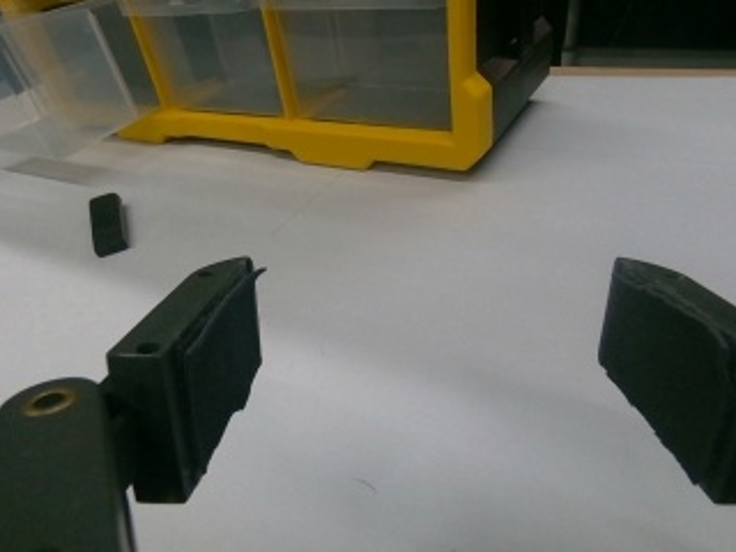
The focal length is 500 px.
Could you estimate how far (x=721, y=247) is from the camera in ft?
0.684

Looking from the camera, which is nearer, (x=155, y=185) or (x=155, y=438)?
(x=155, y=438)

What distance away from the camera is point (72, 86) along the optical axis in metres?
0.334

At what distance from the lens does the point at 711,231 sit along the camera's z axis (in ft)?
0.714

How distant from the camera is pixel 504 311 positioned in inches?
7.76

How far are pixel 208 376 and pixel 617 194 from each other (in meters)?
0.240

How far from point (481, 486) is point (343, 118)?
24.0 cm

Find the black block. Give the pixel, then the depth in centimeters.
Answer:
(106, 221), 28.9 centimeters

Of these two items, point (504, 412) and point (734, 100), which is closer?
point (504, 412)

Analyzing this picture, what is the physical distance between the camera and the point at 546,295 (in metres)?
0.201

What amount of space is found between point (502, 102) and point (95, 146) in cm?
33.2

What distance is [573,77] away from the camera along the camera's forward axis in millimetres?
405

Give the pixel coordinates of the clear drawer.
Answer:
[12,79]

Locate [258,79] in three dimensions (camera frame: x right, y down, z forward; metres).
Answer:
(-0.071, -0.130, 0.332)

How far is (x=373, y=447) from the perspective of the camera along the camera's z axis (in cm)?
15.8

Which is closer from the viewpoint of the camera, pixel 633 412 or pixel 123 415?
pixel 123 415

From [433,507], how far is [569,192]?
7.32 inches

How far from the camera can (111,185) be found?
0.353 metres

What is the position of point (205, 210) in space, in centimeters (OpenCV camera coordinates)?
(-9.6, -3.9, 30.3)

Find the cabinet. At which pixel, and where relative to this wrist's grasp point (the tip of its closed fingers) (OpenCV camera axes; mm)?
(364,79), offset (-16, -121, 179)
